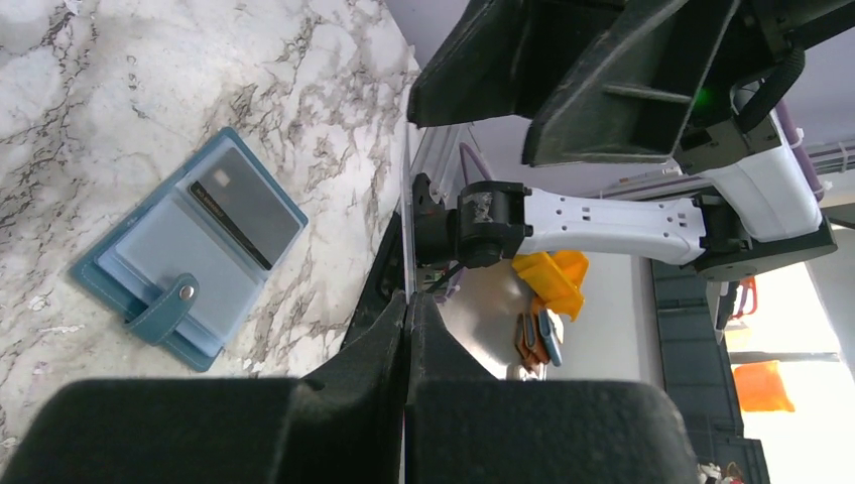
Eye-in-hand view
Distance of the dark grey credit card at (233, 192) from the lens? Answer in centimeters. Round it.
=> 33 cm
